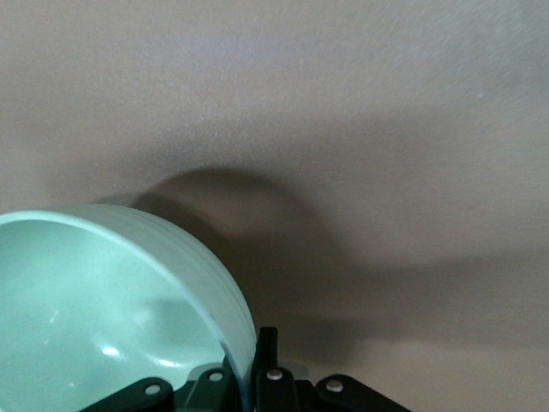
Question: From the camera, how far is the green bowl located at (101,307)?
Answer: 184 millimeters

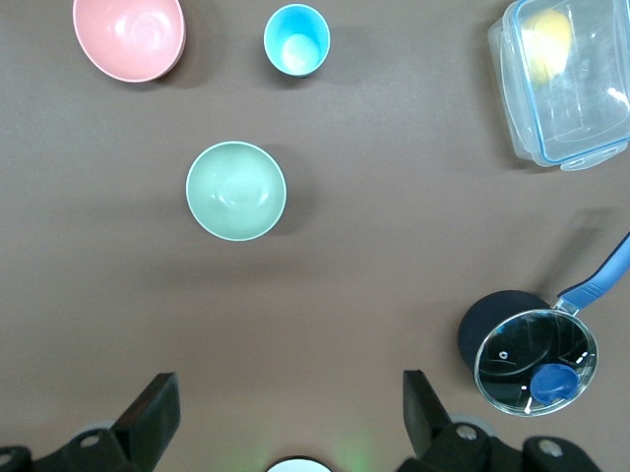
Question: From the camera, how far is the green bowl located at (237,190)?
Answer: 547 millimeters

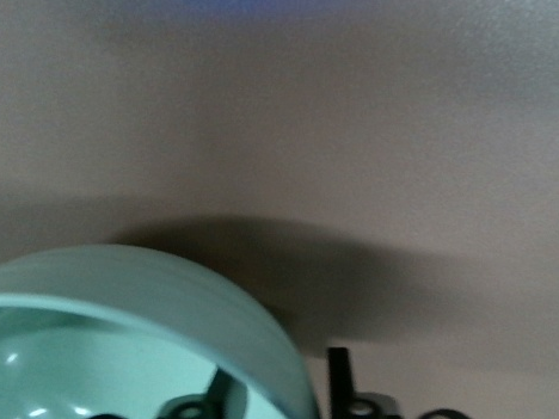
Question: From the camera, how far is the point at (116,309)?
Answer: 96 millimeters

